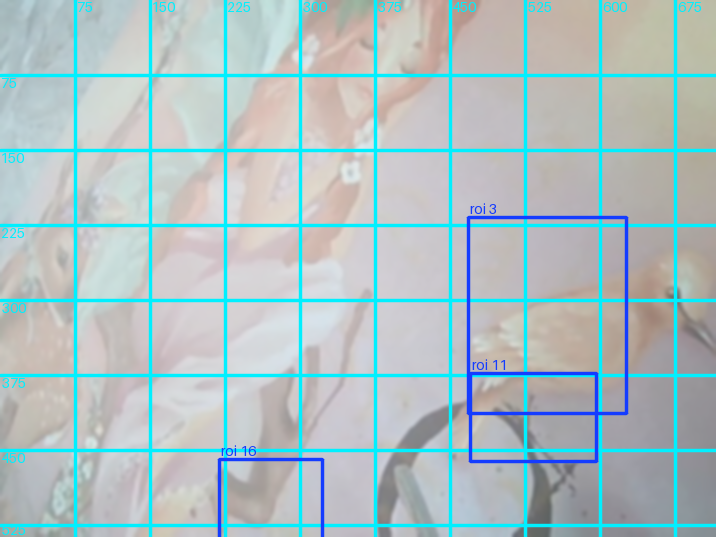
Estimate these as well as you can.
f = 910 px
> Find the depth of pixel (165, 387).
The camera is 154 mm from pixel (165, 387).
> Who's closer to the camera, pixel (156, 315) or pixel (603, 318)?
Pixel (603, 318) is closer.
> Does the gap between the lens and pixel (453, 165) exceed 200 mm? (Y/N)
N
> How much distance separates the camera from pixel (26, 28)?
Roughly 476 mm.
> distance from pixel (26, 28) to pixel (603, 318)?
Straight line: 437 mm.
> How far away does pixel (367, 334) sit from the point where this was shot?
It's about 124 mm away.
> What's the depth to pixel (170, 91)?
Its depth is about 176 mm.
